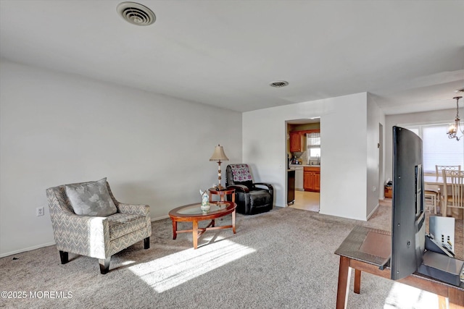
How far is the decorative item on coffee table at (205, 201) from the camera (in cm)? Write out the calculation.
Edge pixels: (204, 190), (205, 213)
True span ~ 33.7 cm
Span in pixels = sqrt((205 - 204)**2 + (213 - 190)**2) = 23 px
Focal length ~ 220 px
Depth = focal length * true span / span in pixels = 220 * 33.7 / 23 = 322.3 cm
